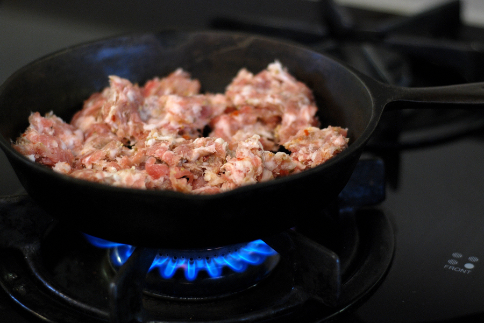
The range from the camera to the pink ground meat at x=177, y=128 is 433 millimeters.
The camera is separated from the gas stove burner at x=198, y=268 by 379 millimeters.
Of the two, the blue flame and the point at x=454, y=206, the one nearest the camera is the blue flame.
